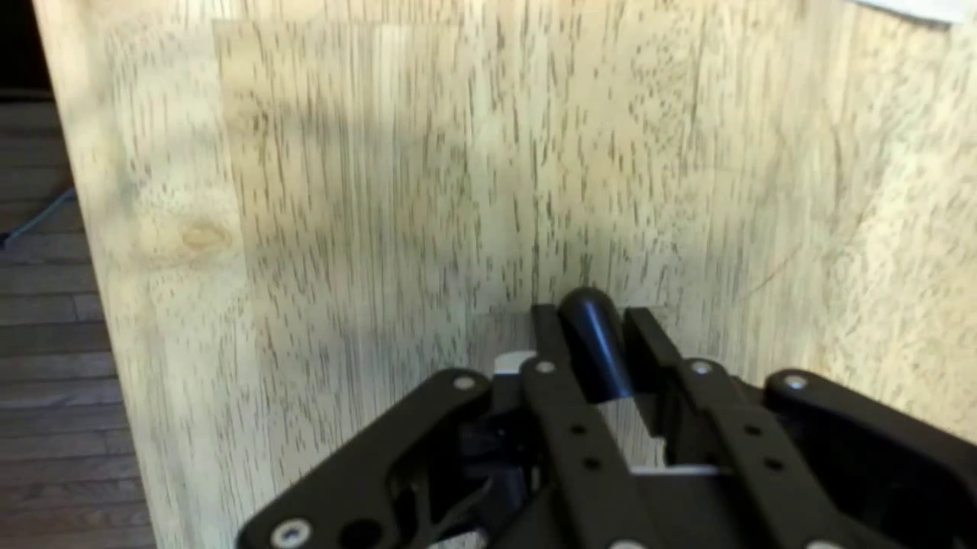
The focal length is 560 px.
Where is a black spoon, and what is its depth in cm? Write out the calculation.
Position in the image: (599, 351)
Edges: (581, 288), (612, 400)
Apparent span = √((612 - 581)² + (400 - 288)²) = 116 px
Real span ≈ 3.3 cm
Depth = focal length · real span / apparent span = 560 · 3.3 / 116 = 15.9 cm
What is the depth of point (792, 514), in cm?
7.6
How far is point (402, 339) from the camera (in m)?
0.172
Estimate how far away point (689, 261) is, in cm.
17.7
